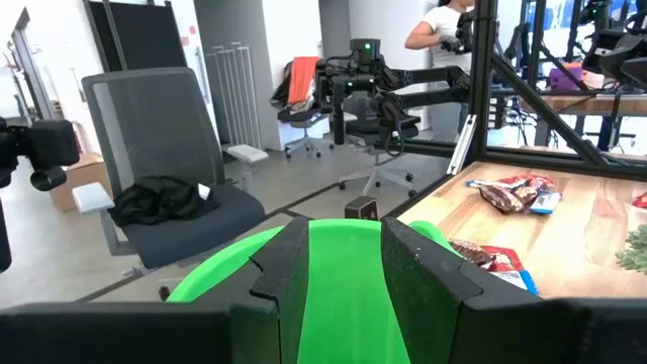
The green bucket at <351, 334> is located 16.7 cm from the end effector's fingertips.
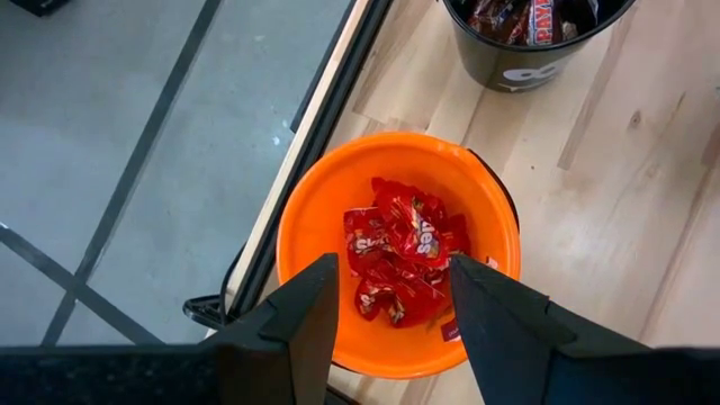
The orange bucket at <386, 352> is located 17.4 cm from the end effector's fingertips.
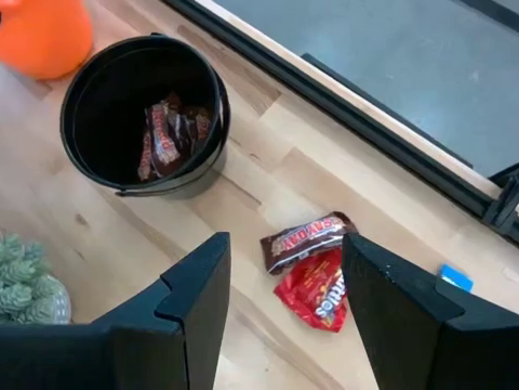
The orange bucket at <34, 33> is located 40.5 cm from the end effector's fingertips.
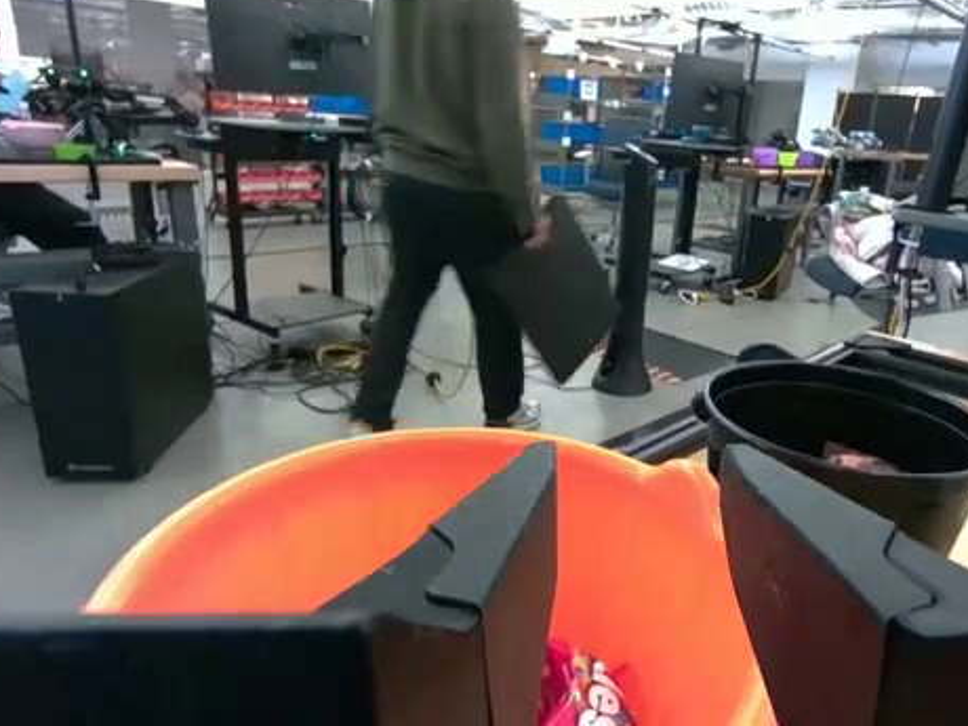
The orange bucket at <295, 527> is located 15.2 cm from the end effector's fingertips.
